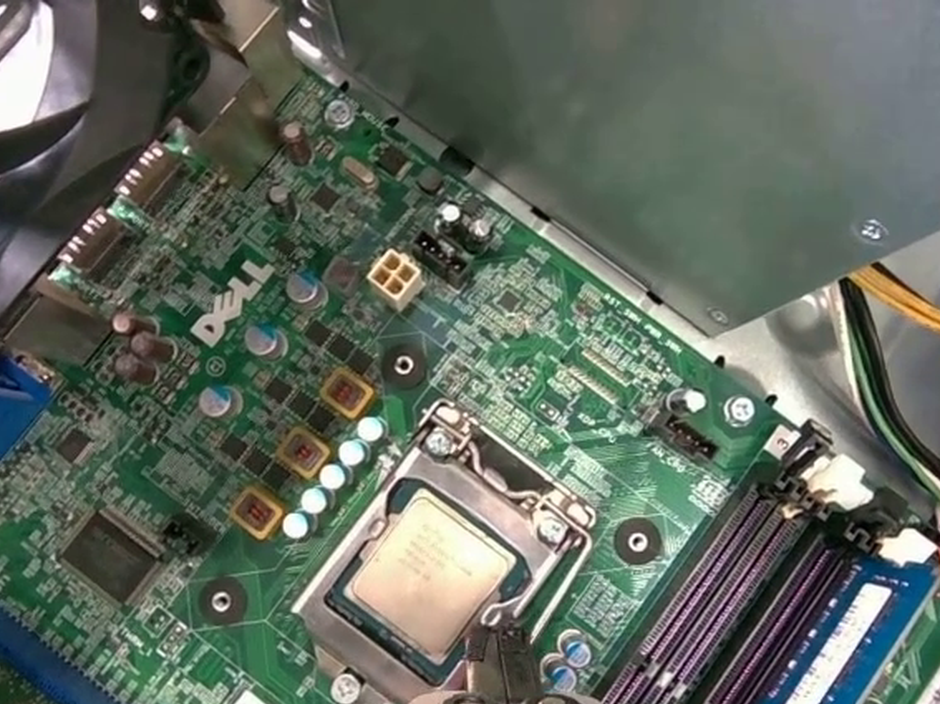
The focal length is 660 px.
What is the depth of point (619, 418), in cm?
17.4
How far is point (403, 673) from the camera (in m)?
0.162
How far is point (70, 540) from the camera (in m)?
0.168
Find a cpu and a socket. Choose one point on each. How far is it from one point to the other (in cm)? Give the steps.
Cpu: at (426, 572), depth: about 16.3 cm
Socket: at (561, 527), depth: about 17.0 cm
Difference across the image: about 3.6 cm
Depth difference = 17.0 - 16.3 = 0.7 cm
Straight-line distance = sqrt(difference across the image^2 + depth difference^2) = sqrt(3.6^2 + 0.7^2) = 3.7 cm
